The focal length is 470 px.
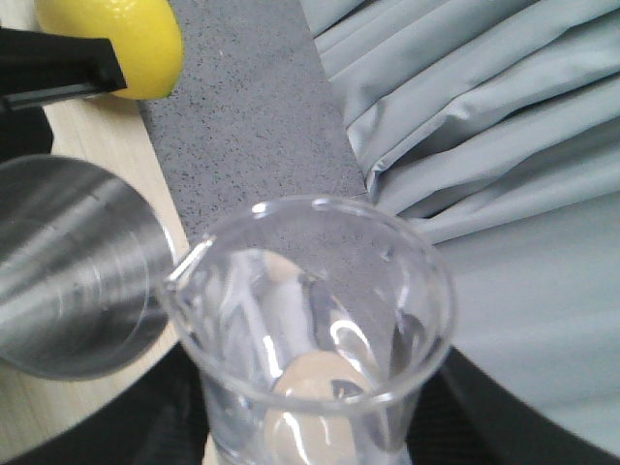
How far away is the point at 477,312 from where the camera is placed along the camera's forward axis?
557mm

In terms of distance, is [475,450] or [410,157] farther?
[410,157]

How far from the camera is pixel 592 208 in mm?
504

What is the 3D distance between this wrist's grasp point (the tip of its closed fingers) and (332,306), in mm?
14

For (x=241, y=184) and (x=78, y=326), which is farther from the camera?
(x=241, y=184)

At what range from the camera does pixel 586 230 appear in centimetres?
51.0

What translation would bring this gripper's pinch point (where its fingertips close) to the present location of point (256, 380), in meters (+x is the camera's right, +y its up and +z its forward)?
(-0.015, -0.008, 0.003)

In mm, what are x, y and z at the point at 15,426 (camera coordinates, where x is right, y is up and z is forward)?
(-122, -84, 196)

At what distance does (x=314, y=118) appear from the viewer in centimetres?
52.9

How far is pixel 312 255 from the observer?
0.405ft

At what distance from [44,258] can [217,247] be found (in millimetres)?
45

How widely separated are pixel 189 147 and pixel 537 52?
0.340 m

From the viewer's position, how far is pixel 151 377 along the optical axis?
0.085m

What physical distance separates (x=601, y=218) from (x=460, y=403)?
1.673 feet

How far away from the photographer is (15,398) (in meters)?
0.199

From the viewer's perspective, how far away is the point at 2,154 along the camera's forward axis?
0.393 feet

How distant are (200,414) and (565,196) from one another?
1.535 ft

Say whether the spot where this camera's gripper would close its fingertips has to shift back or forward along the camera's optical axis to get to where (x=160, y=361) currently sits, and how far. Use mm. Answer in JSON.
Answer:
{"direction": "back", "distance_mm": 27}

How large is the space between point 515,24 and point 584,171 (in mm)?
158

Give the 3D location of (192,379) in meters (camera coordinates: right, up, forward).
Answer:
(-0.022, -0.029, 0.088)

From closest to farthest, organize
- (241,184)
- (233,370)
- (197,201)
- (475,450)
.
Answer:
(475,450)
(233,370)
(197,201)
(241,184)

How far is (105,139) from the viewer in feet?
0.896

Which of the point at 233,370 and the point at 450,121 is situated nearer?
the point at 233,370

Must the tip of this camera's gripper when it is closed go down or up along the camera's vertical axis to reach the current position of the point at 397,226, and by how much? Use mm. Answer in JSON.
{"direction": "up", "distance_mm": 31}

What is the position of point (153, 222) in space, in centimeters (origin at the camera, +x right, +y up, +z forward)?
(-3.8, 0.0, 11.4)

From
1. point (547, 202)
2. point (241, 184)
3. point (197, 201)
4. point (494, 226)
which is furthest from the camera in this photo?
point (494, 226)

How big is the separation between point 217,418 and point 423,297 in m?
0.066
